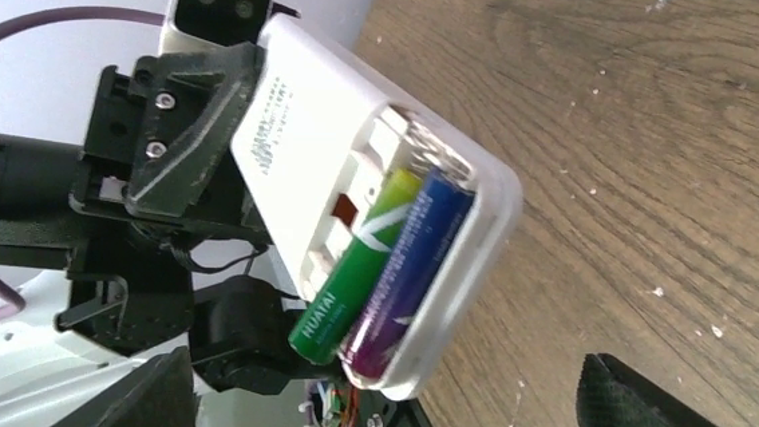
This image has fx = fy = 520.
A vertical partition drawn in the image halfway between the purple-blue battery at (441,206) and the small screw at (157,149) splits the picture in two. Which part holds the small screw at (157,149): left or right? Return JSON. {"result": "left"}
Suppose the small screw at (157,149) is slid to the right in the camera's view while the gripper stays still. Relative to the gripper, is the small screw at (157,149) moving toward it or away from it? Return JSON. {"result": "toward it"}
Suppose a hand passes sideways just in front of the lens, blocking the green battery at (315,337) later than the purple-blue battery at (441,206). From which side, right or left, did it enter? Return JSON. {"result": "right"}
